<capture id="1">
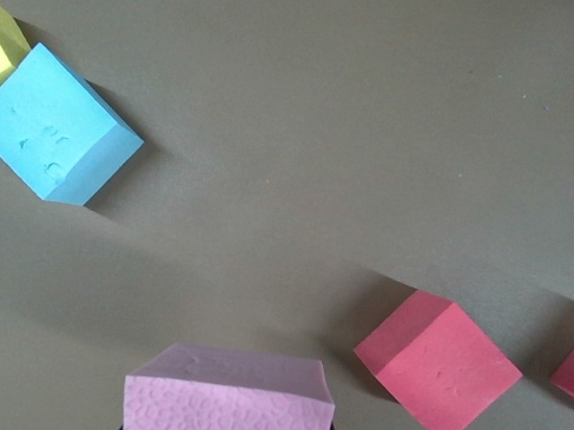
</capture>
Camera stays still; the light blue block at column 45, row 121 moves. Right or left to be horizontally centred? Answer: right
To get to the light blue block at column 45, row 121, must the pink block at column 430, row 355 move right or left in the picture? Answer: left
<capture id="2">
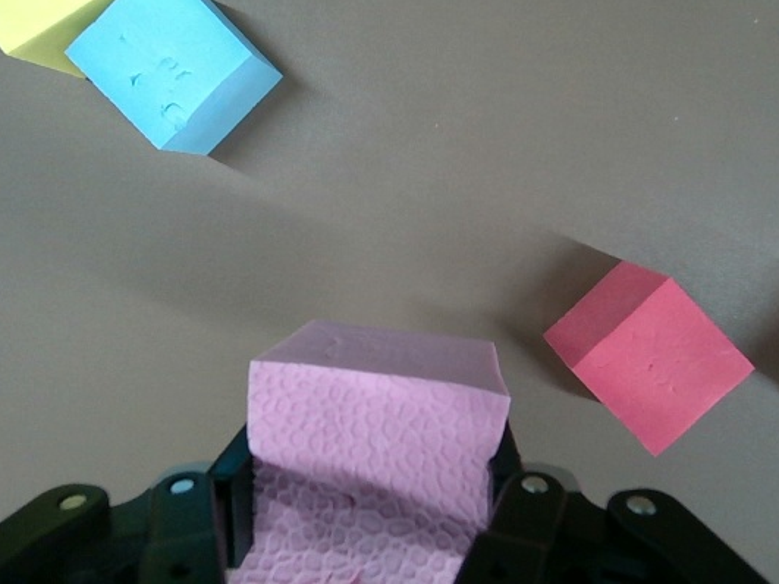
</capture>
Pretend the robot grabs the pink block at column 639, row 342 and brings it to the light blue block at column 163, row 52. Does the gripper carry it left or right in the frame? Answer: left
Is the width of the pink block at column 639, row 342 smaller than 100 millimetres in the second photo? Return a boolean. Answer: True
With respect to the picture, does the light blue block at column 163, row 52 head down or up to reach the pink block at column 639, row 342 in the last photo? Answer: down
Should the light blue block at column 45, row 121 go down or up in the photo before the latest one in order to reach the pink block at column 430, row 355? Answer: down
